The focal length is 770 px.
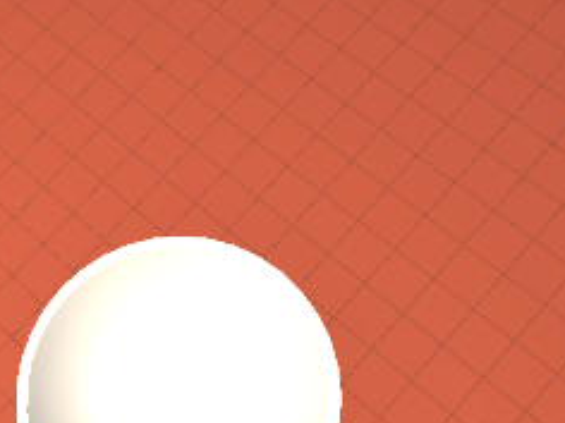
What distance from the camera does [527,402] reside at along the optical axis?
0.223 m

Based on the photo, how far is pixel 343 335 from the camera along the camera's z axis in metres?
0.228

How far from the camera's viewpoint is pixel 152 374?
219 millimetres

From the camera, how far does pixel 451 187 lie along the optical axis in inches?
9.61

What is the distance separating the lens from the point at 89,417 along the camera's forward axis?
21.3 cm

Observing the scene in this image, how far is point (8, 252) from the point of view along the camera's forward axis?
0.236 meters

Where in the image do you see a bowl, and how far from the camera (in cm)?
(180,381), 21.9 cm

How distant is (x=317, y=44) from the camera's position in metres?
0.261
